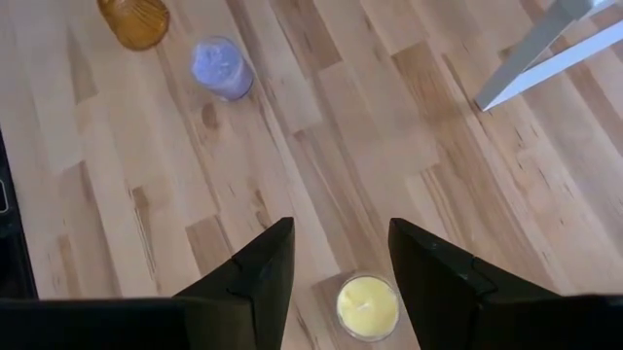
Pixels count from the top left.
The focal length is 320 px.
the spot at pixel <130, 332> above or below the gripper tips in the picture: below
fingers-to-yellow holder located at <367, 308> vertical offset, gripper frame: down by 13.5 cm
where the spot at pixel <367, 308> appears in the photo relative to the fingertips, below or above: below
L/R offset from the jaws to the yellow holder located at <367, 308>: right by 3.0 cm
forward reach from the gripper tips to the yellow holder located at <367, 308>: 10.6 cm
